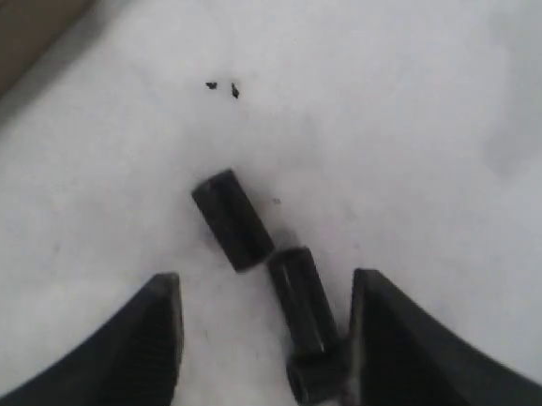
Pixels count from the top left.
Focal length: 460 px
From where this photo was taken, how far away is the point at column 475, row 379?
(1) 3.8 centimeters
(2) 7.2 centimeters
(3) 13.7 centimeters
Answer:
2
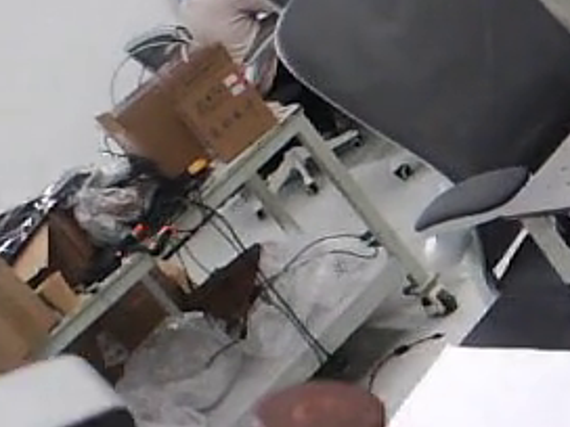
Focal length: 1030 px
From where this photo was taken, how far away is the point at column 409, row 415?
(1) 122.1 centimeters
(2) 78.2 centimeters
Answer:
2
